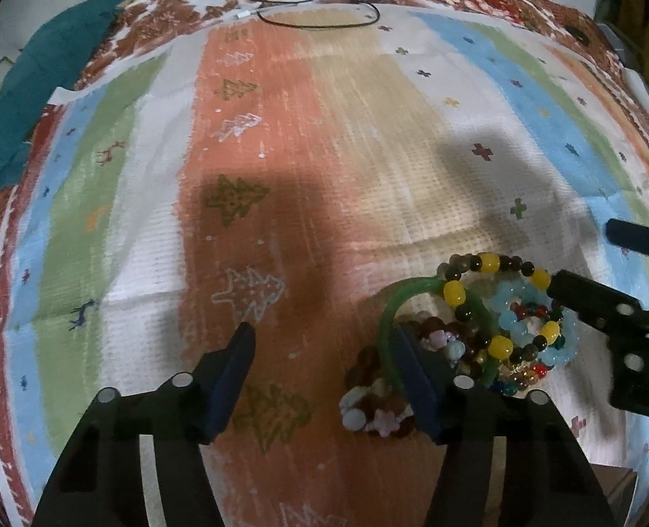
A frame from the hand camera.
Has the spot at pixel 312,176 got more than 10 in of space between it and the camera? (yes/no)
No
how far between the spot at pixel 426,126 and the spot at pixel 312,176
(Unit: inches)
4.1 in
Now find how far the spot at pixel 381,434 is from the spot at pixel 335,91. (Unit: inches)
9.8 in
